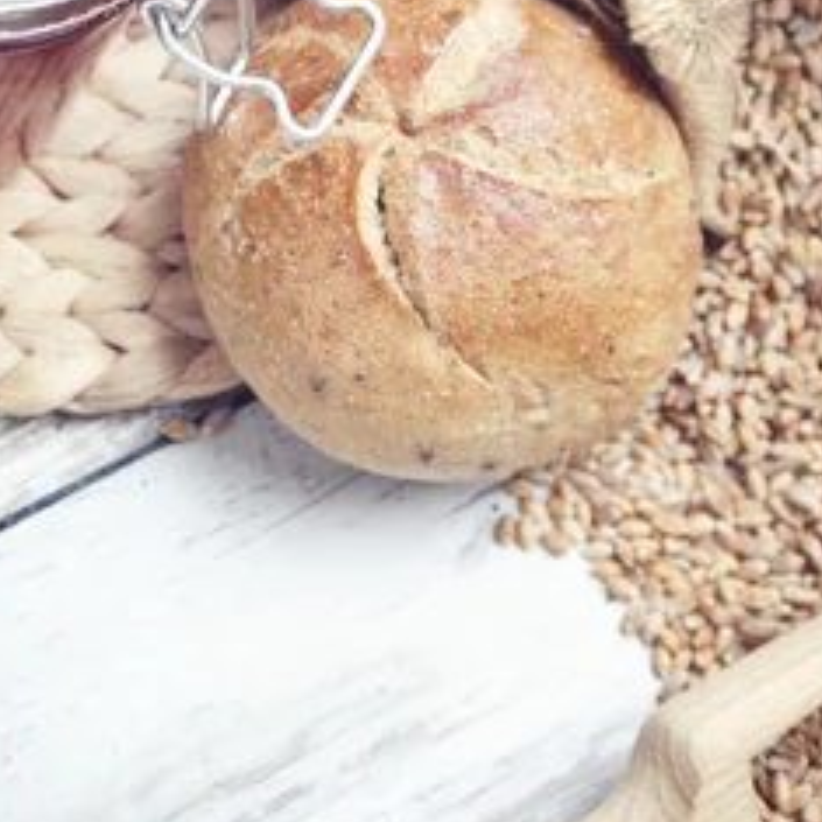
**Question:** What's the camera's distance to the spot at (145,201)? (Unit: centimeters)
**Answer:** 59.3

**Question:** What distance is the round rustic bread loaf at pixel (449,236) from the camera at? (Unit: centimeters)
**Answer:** 54.6

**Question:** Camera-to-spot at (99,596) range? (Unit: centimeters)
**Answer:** 57.4

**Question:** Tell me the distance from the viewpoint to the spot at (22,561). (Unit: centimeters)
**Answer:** 57.4

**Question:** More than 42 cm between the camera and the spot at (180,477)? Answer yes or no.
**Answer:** Yes

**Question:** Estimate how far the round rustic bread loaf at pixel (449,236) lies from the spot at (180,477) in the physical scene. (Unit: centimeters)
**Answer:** 8.0

